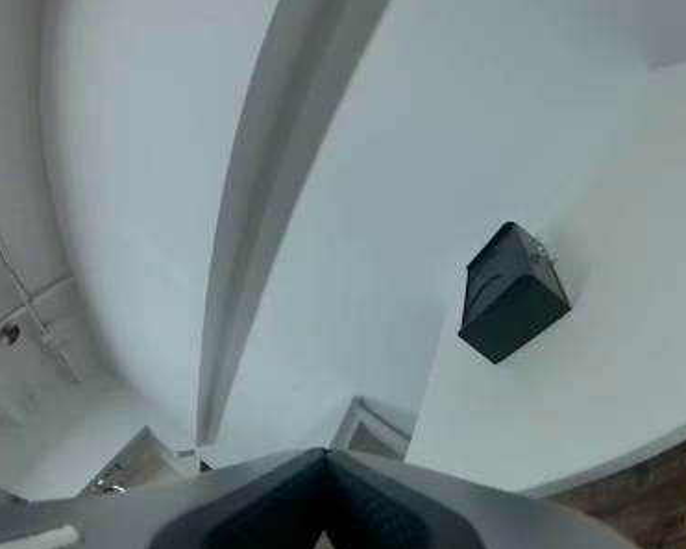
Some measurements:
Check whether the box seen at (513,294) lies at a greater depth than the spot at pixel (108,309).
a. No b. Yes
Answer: a.
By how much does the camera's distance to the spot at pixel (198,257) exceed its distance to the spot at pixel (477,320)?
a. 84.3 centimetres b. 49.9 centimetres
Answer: b.
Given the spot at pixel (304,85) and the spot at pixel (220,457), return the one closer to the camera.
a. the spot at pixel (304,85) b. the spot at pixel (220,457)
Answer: a.
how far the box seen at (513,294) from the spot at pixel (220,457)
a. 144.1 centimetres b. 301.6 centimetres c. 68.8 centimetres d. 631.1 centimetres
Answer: b.
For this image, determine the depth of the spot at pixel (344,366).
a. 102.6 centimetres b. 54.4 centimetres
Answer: a.
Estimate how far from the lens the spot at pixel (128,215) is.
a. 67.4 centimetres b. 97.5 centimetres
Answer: b.
